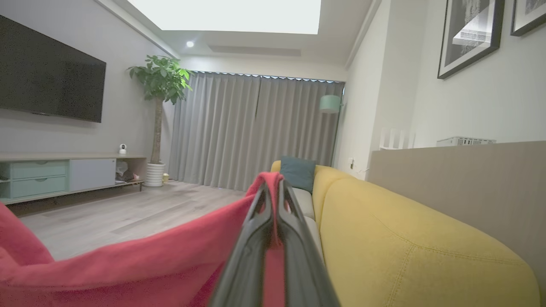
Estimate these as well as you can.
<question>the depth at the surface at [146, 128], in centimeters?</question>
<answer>approx. 327 centimeters</answer>
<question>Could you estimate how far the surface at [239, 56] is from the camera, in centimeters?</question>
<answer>approx. 366 centimeters</answer>
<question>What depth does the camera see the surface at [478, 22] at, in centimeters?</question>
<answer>approx. 93 centimeters</answer>
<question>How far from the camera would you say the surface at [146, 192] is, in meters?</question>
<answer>approx. 2.91 meters</answer>
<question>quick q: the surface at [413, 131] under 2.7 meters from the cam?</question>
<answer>yes</answer>
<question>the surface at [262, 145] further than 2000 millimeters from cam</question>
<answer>yes</answer>
